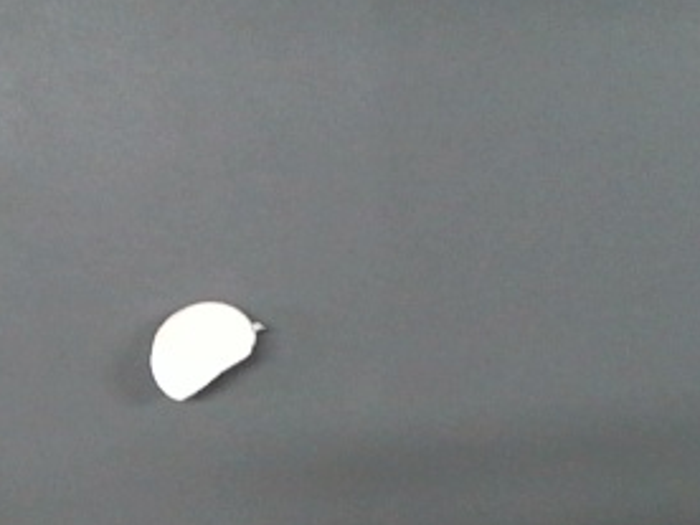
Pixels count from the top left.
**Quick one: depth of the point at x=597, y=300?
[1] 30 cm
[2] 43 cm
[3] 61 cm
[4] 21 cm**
[3]

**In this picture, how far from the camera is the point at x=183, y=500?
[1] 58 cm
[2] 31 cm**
[1]

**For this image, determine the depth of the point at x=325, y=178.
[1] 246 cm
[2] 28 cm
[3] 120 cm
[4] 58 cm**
[4]

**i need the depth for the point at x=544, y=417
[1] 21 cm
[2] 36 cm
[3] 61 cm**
[3]

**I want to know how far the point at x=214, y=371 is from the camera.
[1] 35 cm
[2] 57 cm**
[2]

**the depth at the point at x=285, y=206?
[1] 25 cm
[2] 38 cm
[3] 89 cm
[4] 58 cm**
[4]

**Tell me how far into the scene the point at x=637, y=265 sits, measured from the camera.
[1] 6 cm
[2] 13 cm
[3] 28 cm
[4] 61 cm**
[4]

